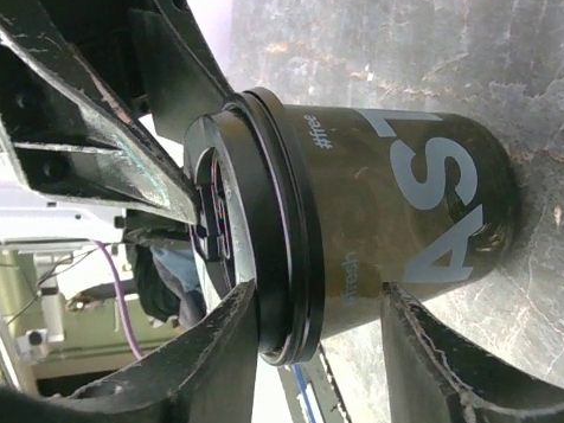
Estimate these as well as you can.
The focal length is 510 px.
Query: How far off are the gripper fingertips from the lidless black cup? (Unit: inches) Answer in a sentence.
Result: The lidless black cup is located 1.2 inches from the end effector's fingertips.
